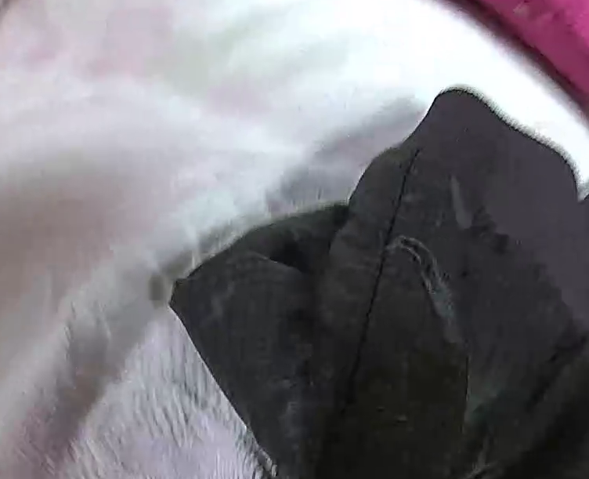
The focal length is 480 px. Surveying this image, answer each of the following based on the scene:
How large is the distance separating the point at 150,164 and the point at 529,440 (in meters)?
0.20

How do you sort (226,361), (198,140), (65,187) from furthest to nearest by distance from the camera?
1. (198,140)
2. (65,187)
3. (226,361)

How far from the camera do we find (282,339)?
0.419ft

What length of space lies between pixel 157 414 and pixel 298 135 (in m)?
0.16

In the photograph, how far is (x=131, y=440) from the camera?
0.13 metres

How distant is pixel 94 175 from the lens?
0.691 ft

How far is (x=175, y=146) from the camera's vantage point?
0.778 feet

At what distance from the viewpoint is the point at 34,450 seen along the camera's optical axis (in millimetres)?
122

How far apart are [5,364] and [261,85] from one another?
19.0 centimetres

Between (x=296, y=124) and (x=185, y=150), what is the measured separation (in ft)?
0.20

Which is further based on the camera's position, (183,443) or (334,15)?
(334,15)

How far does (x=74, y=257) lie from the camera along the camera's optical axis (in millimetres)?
172

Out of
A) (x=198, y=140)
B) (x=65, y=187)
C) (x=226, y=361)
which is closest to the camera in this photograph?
(x=226, y=361)

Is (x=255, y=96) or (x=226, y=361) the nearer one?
(x=226, y=361)

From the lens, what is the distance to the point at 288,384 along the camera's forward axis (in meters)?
0.12

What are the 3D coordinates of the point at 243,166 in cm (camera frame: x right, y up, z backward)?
(-2.5, 3.6, -23.2)

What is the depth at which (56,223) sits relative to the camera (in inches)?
7.24

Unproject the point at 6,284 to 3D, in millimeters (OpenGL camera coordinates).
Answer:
(-108, -9, -157)

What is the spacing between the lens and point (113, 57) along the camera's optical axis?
26.0 centimetres

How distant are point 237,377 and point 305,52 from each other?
0.20 meters

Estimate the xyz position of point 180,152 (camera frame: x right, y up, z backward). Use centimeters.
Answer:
(-5.7, 4.5, -23.5)

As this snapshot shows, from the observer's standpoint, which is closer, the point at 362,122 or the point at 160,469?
the point at 160,469

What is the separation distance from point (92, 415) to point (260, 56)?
205 millimetres
